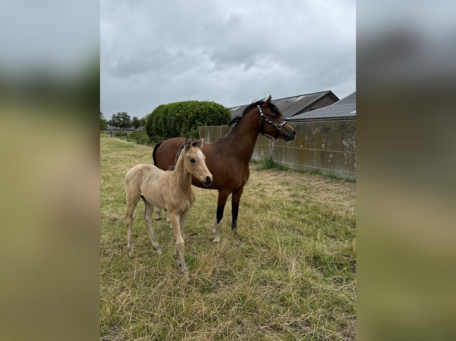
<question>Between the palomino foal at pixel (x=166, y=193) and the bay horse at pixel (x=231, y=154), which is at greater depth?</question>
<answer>the bay horse</answer>
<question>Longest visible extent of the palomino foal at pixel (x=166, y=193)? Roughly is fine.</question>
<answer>approx. 1.34 m</answer>
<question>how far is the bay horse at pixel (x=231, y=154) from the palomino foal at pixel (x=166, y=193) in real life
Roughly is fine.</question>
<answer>approx. 0.98 m</answer>
